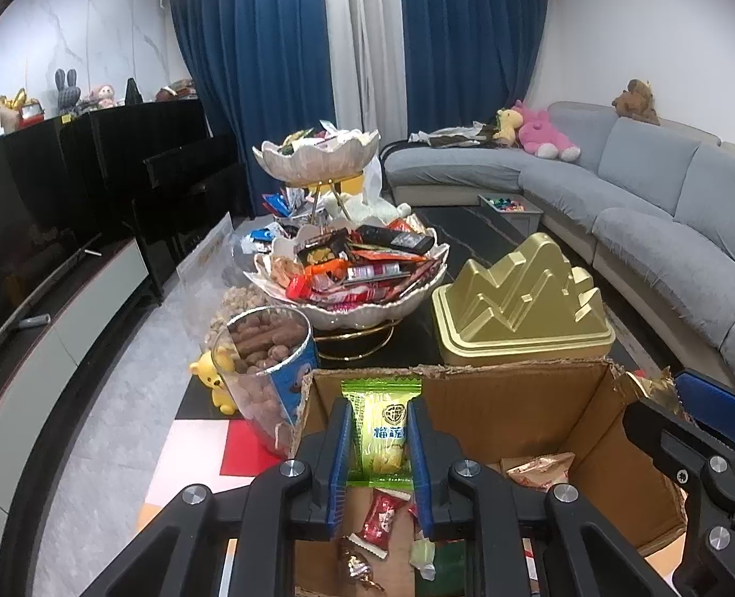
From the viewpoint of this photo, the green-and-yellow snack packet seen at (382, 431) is 0.109 m away.
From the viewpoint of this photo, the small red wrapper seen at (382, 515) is 0.231 m away.
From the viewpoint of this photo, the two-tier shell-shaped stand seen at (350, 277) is 0.399 m away.
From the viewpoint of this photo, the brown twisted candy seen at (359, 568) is 0.197 m away.
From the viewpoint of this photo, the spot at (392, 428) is 0.109 m away.
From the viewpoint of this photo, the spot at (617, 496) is 0.157 m away.
